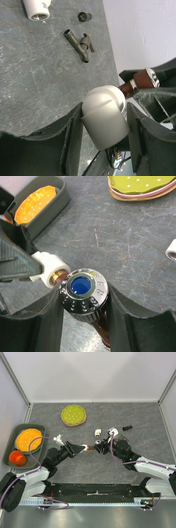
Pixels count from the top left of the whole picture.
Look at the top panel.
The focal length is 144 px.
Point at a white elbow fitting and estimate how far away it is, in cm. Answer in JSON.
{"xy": [105, 119], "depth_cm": 11.4}
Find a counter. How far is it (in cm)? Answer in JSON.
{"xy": [32, 80], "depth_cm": 24.6}
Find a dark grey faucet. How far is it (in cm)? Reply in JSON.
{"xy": [77, 44], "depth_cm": 38.3}
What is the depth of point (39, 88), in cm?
25.7
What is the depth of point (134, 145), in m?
0.105
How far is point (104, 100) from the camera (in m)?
0.122
